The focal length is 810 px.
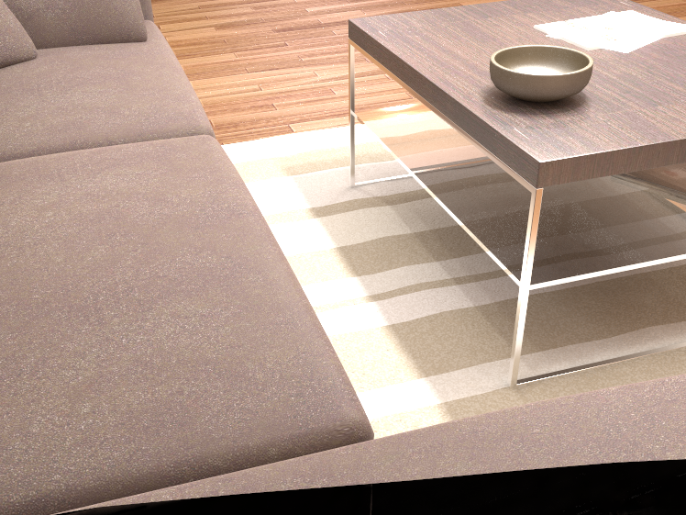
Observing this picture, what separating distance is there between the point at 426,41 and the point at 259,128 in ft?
3.69

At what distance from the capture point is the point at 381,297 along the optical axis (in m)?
2.17

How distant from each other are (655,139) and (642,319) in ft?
1.93

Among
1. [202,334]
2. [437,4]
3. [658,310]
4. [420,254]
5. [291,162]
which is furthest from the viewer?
[437,4]

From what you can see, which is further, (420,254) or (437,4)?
(437,4)

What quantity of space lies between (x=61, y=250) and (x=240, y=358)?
0.39m

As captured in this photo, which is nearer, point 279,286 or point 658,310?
point 279,286

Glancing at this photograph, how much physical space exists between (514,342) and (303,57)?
2.57 m

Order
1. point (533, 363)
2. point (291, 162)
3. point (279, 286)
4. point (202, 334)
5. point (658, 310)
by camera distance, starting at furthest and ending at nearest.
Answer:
point (291, 162), point (658, 310), point (533, 363), point (279, 286), point (202, 334)

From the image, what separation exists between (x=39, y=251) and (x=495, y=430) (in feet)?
2.46

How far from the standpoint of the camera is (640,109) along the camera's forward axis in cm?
178

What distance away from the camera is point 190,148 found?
1667 millimetres

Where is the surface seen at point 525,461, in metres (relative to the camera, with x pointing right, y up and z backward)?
(0.20, -0.22, -0.89)

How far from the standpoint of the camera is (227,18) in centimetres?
466

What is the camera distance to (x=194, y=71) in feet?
12.7

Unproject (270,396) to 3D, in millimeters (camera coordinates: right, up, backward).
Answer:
(-90, -171, -995)

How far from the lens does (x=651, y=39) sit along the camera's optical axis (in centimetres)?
221

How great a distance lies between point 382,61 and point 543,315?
31.7 inches

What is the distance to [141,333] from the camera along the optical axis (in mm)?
1082

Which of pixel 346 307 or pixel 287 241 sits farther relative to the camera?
pixel 287 241

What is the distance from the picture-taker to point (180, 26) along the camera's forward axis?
14.9 ft

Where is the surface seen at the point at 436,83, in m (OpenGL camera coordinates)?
(0.22, 0.41, -1.95)

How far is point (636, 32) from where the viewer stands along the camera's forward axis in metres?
2.25
